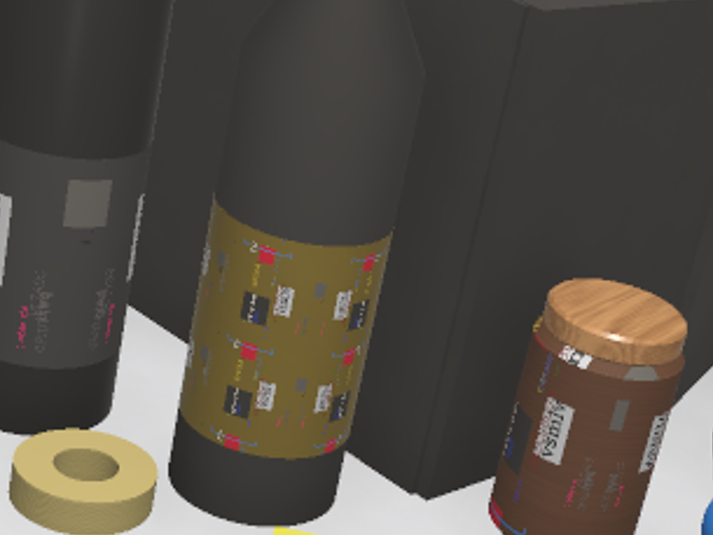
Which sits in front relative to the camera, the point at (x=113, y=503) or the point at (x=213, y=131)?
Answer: The point at (x=113, y=503)
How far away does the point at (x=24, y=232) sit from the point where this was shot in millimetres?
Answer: About 939 mm
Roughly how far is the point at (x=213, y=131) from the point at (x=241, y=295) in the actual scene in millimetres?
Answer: About 192 mm
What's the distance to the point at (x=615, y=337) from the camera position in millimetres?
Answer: About 910 mm
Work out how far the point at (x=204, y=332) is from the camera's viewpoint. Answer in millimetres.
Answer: About 924 mm
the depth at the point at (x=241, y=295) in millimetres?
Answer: About 900 mm
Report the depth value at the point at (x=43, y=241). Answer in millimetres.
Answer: About 940 mm
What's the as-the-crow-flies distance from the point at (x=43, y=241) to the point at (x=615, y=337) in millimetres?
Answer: About 284 mm
